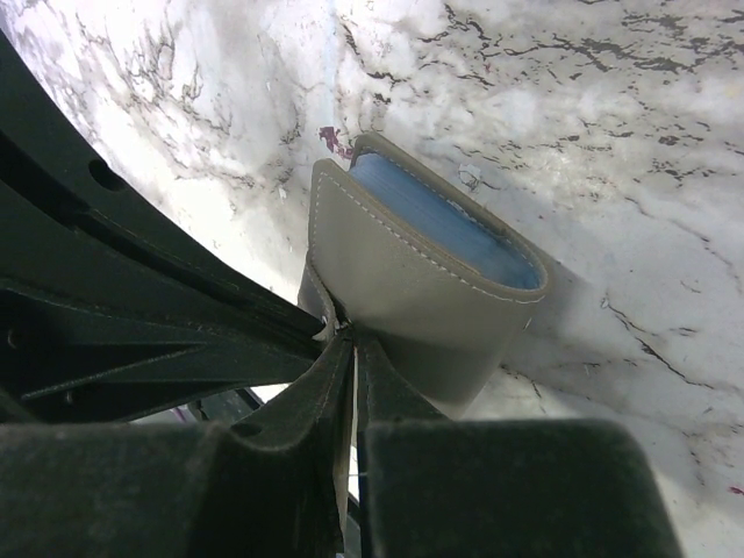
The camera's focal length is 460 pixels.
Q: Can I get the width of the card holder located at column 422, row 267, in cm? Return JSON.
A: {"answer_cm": 4.9}
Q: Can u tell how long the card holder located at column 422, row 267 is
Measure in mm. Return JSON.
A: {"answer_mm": 71}
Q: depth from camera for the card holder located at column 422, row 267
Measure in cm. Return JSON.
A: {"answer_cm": 11.7}
